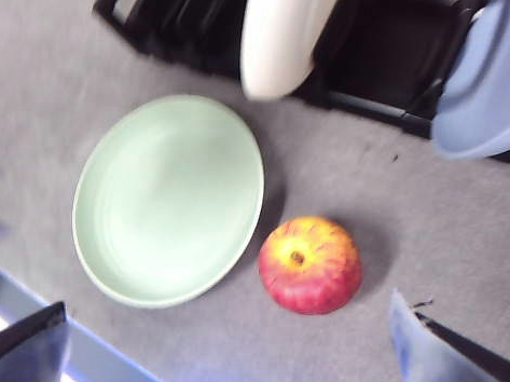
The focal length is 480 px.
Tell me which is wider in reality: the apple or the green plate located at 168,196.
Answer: green plate
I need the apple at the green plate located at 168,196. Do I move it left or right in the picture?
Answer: left
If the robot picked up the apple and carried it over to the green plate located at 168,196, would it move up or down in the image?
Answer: up
